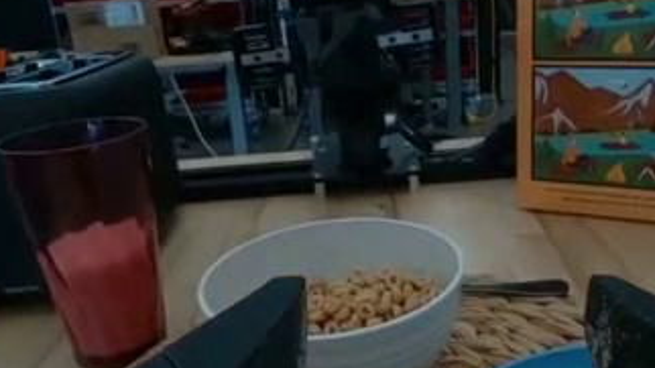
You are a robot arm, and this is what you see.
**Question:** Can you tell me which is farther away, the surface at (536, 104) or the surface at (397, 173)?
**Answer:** the surface at (397, 173)

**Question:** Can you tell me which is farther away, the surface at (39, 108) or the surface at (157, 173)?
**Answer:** the surface at (157, 173)

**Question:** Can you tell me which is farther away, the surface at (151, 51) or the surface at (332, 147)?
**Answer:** the surface at (151, 51)

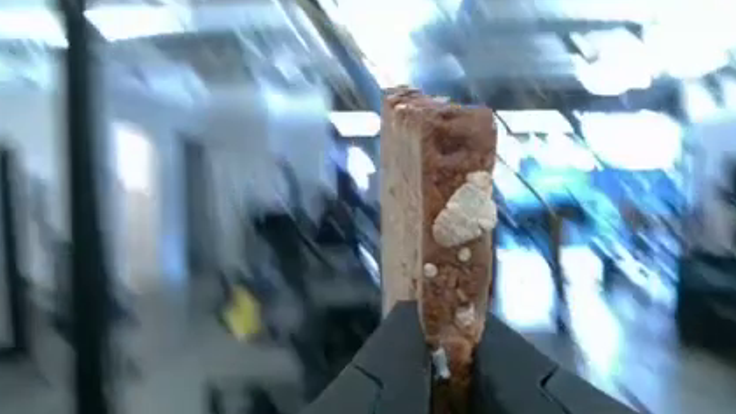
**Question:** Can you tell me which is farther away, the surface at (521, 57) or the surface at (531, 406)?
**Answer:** the surface at (521, 57)

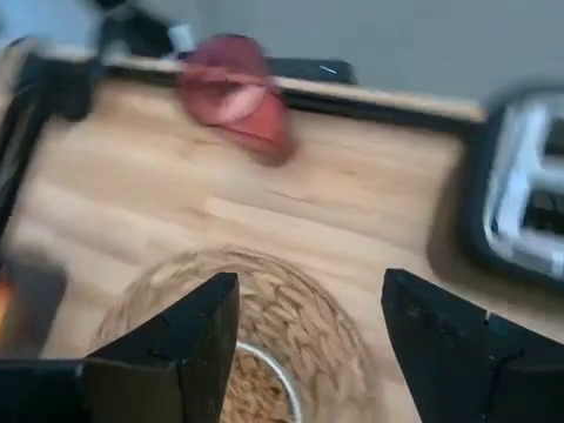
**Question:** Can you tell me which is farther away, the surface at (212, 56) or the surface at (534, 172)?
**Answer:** the surface at (212, 56)

